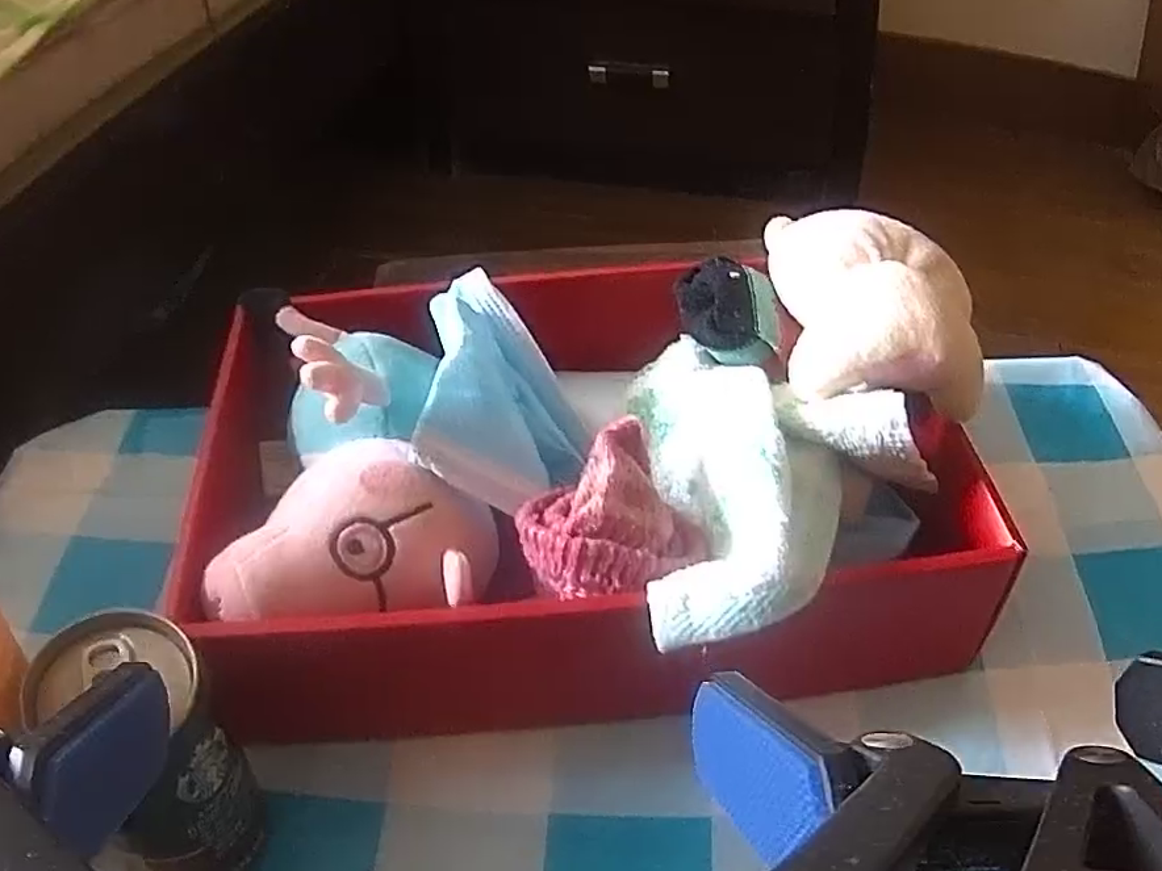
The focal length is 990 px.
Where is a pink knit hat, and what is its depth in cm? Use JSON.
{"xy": [605, 520], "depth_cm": 29.7}
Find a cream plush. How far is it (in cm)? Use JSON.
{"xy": [874, 310], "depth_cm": 30.2}
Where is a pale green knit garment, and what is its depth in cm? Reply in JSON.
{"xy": [743, 494], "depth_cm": 29.1}
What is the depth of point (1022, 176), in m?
1.091
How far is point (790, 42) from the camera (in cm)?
92.0
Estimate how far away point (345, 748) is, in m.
0.339
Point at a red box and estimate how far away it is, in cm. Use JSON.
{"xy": [572, 665], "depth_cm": 30.9}
